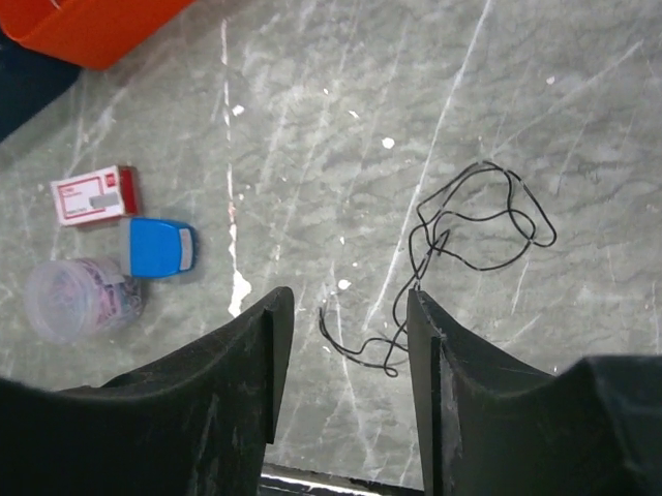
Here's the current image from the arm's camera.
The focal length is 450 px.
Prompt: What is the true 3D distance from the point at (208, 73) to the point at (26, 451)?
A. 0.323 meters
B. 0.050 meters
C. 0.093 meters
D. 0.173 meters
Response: A.

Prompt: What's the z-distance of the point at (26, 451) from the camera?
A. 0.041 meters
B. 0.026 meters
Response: A.

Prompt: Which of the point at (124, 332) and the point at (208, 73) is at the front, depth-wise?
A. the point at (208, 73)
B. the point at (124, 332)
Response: A.

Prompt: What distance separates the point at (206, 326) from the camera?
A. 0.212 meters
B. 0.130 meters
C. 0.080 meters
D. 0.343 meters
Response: D.

